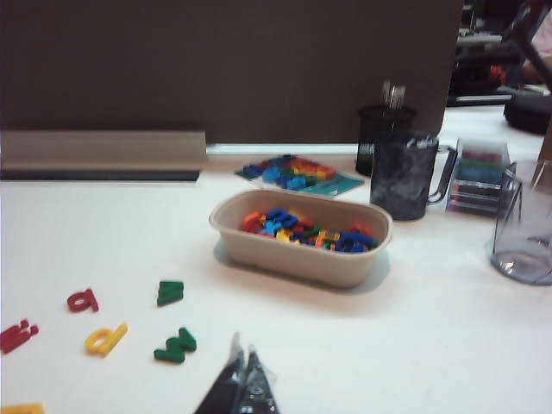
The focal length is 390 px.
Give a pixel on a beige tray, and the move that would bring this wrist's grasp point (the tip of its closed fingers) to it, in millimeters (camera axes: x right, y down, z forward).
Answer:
(293,263), offset (21, 18, 280)

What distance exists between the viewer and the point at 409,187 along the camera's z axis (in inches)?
18.85

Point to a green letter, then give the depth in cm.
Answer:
(177, 346), 30.8 cm

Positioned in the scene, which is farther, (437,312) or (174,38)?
(174,38)

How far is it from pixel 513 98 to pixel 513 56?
0.575ft

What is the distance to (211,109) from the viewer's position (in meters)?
0.695

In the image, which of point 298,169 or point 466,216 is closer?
point 466,216

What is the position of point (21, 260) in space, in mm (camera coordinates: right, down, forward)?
(-281, 59, 428)

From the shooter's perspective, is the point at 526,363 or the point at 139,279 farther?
the point at 139,279

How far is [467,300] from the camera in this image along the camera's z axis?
363 millimetres

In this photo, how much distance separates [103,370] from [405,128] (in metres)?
0.513

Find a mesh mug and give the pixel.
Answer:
(404,177)

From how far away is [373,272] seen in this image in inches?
15.79

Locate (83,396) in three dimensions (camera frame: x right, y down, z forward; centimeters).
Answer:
(-13.8, 13.3, 27.5)

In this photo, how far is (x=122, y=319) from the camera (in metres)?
0.344

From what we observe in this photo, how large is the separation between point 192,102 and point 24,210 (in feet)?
1.017

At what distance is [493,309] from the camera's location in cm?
35.3

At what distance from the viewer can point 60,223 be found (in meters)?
0.503

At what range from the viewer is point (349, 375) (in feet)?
0.949

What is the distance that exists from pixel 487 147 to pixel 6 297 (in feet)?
2.111
